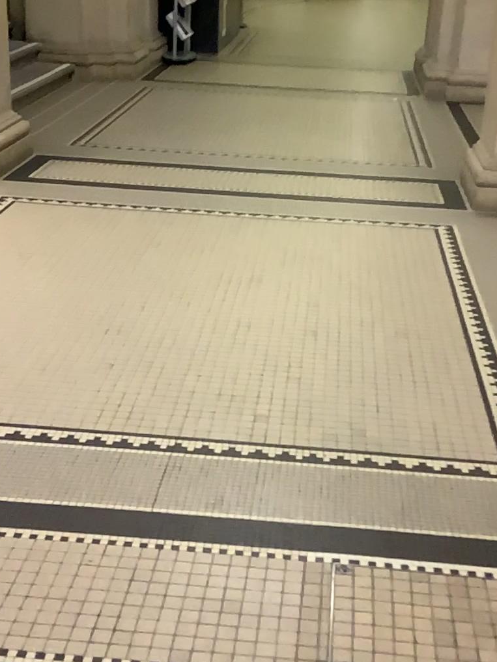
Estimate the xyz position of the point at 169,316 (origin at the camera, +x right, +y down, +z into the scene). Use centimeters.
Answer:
(-30, -6, 398)

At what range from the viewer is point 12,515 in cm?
268

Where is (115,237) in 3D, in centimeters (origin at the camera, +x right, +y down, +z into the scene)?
(-62, -44, 483)

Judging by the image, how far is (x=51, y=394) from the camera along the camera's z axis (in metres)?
3.34

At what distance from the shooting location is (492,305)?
13.7 ft

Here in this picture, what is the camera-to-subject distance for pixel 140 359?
3.61m

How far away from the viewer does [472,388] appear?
3.48 meters

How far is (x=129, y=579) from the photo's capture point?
2458 millimetres

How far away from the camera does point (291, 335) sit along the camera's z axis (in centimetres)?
385

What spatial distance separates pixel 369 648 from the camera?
2256 mm

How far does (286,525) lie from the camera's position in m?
2.70

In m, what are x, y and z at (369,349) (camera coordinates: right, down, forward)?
(0.44, 0.07, 3.75)
